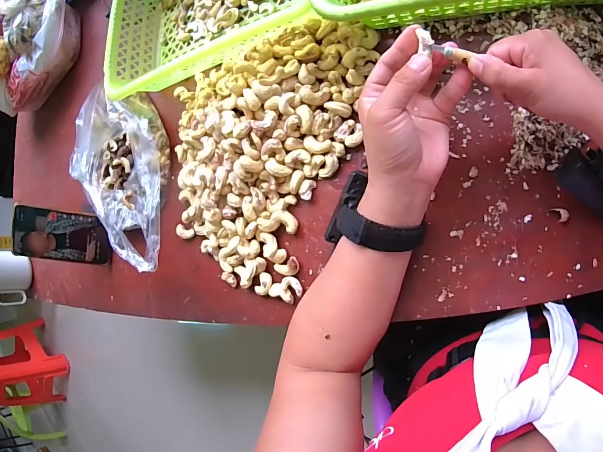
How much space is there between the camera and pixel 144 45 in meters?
0.470

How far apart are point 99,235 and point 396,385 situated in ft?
1.525

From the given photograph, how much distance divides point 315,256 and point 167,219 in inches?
8.68

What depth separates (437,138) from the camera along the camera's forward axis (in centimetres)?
26.2

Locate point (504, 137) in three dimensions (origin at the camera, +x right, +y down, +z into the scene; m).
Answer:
(0.184, -0.077, 0.296)

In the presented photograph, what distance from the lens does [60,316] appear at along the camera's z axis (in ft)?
4.875

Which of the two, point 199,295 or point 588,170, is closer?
point 588,170

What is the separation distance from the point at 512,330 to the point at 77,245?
1.841ft

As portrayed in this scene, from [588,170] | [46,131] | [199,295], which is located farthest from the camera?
[46,131]

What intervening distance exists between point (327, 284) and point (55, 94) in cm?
73.3

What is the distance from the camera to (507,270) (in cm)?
29.9

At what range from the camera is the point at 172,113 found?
0.473 m

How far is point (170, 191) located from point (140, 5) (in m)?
0.299

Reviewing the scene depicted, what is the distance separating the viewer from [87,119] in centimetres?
41.7

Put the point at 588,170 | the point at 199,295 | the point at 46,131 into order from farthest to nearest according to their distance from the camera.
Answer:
the point at 46,131
the point at 199,295
the point at 588,170

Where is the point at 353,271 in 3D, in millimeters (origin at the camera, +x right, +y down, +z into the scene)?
(40, 36, 291)

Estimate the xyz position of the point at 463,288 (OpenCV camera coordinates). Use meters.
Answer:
(0.147, 0.062, 0.318)

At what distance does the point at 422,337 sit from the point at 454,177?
7.89 inches

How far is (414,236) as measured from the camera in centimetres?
29.0

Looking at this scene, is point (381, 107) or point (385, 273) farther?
point (385, 273)

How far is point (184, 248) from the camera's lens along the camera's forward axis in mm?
463

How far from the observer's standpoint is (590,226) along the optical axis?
0.262m

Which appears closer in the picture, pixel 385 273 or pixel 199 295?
pixel 385 273
